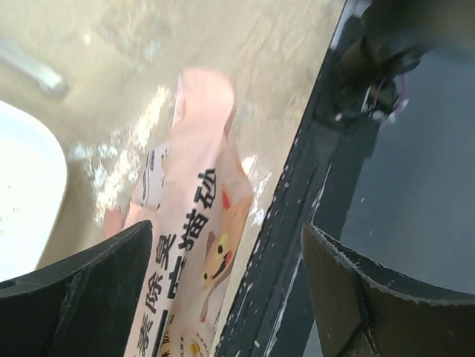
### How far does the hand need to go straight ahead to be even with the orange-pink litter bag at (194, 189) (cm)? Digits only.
4.5

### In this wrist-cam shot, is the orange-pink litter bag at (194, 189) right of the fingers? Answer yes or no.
No

